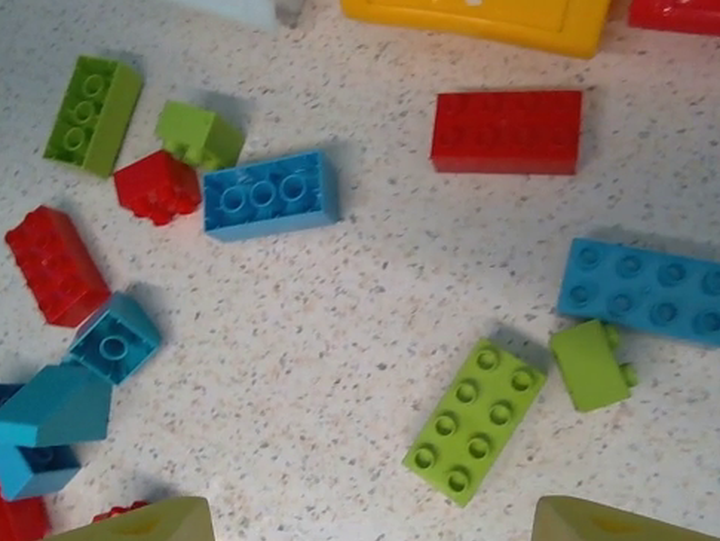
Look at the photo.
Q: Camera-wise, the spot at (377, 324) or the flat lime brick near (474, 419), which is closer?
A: The flat lime brick near (474, 419).
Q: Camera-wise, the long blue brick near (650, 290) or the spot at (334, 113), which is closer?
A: The long blue brick near (650, 290).
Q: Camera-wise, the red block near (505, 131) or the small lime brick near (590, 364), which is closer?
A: The small lime brick.
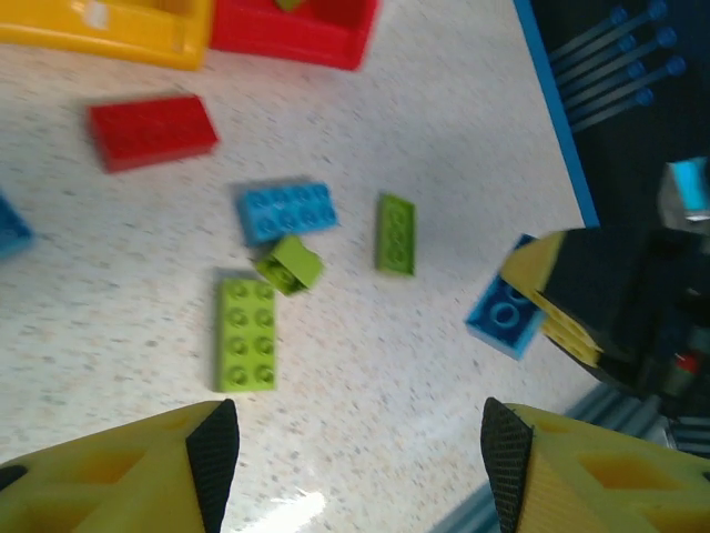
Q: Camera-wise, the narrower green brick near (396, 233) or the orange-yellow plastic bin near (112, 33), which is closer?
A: The orange-yellow plastic bin.
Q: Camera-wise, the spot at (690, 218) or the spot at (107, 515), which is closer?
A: The spot at (107, 515).
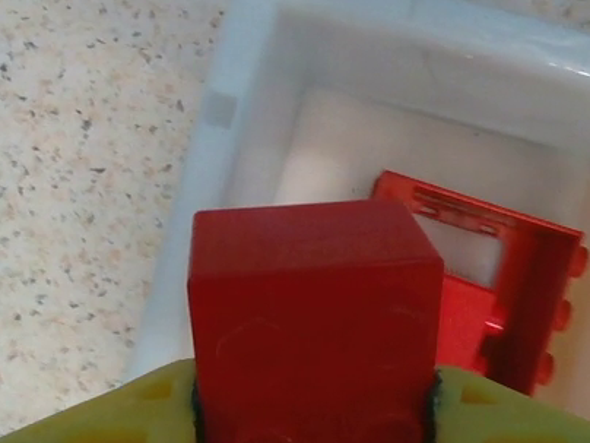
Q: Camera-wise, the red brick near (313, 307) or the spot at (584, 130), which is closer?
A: The red brick near (313, 307).
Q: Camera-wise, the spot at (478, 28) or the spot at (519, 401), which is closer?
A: The spot at (519, 401).
